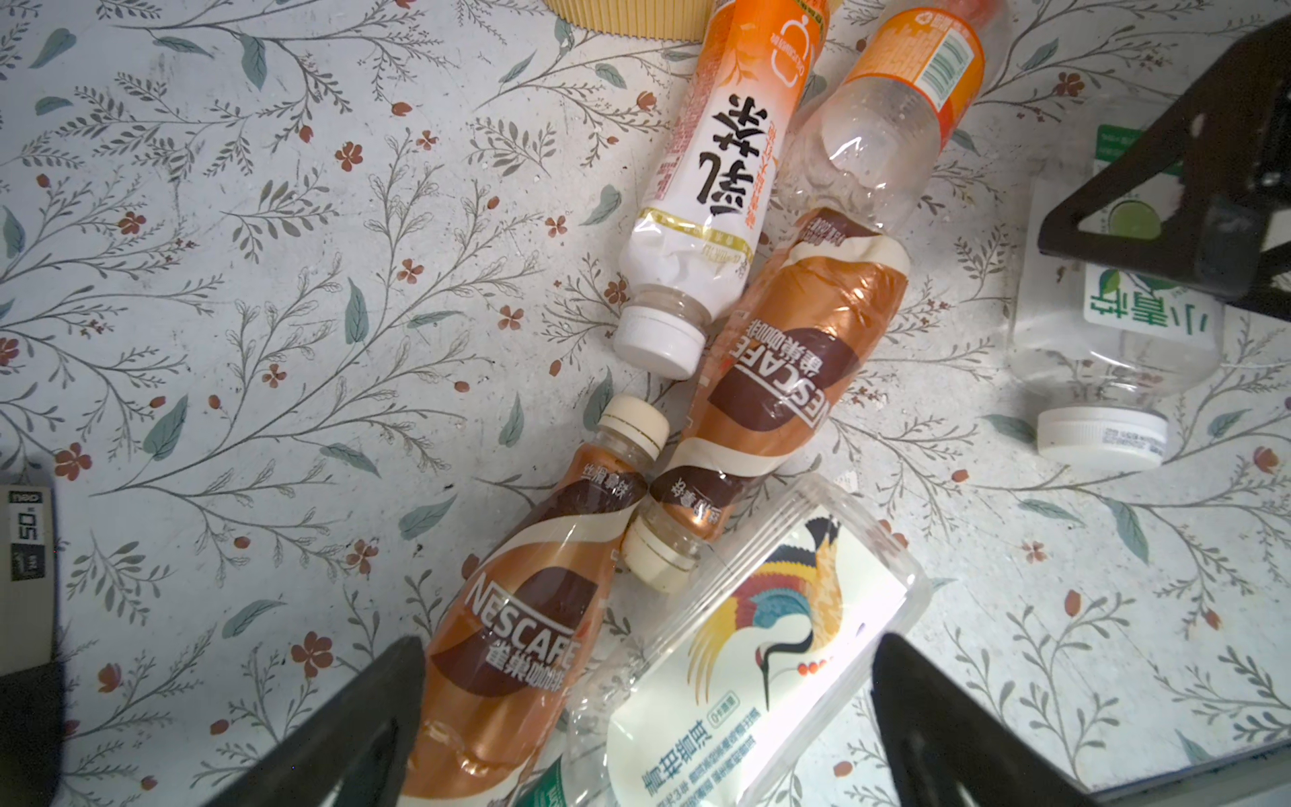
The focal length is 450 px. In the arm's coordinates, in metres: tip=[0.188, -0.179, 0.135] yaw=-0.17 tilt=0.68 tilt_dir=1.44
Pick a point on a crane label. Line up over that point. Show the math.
Crane label: at (762, 649)
Spot straight below the gripper: (648, 586)
Offset right in the picture: about 0.039 m
Offset up in the picture: about -0.014 m
Picture right, in the arm's axes = (cos(yaw), sin(yaw)) = (cos(-0.17), sin(-0.17)) = (0.986, -0.169)
Picture up, in the arm's axes = (-sin(yaw), cos(yaw)) = (0.169, 0.986)
Move = offset right * picture right + offset up * picture up = 0.039 * (0.986, -0.169) + (-0.014) * (0.169, 0.986) = (0.036, -0.020) m
New position = tip + move = (0.188, -0.179) + (0.036, -0.020) = (0.224, -0.199) m
Distance to move = sqrt(0.036^2 + (-0.020)^2) = 0.041 m
Lined up before moving (within 0.02 m)? 0.041 >= 0.02, so no
